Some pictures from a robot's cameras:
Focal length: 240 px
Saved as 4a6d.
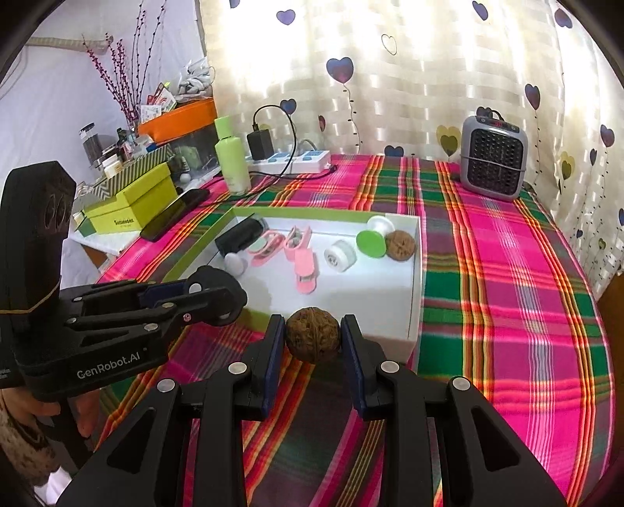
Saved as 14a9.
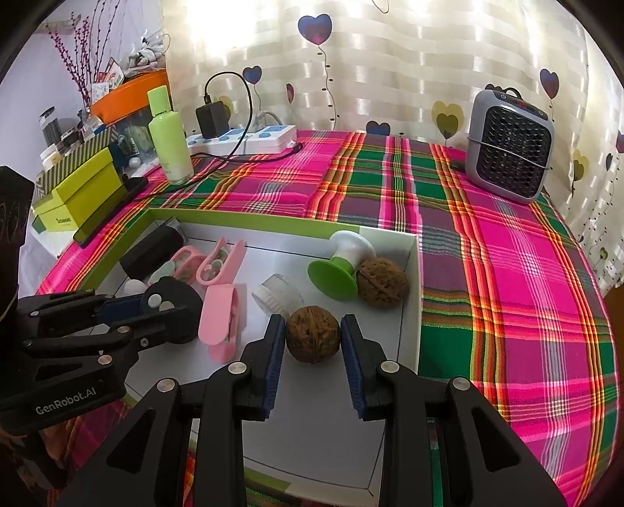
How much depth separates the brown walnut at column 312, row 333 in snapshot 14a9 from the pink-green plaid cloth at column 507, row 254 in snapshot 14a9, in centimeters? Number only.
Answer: 5.4
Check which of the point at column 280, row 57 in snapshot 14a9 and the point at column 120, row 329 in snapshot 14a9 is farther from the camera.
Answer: point at column 280, row 57 in snapshot 14a9
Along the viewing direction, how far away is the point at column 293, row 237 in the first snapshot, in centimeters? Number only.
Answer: 26.8
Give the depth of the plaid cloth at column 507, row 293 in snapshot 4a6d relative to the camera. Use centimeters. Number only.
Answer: 17.8
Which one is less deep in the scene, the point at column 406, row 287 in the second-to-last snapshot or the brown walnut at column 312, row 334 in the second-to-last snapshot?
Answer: brown walnut at column 312, row 334 in the second-to-last snapshot
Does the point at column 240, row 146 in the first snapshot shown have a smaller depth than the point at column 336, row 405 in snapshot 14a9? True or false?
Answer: False.
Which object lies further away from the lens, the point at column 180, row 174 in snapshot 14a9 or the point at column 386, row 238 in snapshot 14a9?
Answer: point at column 180, row 174 in snapshot 14a9
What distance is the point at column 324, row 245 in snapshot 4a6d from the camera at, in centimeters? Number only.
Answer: 27.3
